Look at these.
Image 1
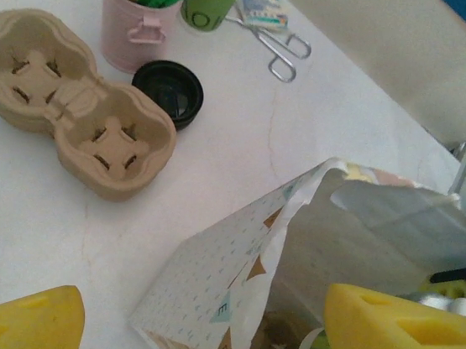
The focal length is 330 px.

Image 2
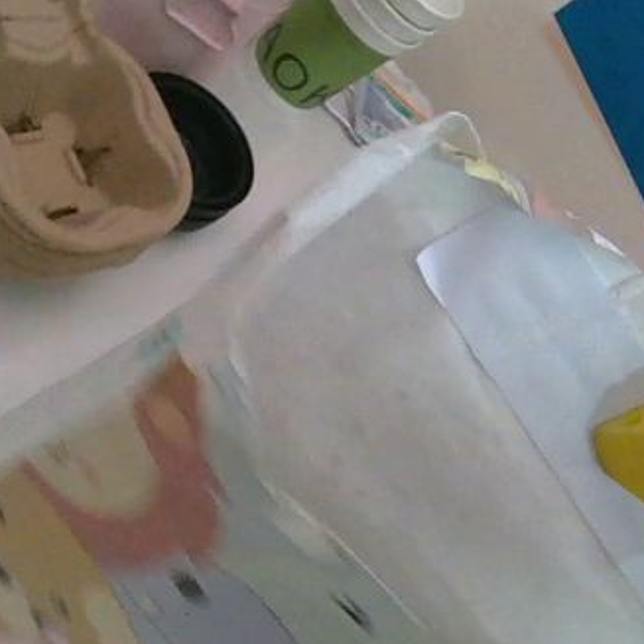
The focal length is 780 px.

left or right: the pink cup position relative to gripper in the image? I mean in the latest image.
left
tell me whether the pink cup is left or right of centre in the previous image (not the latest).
left
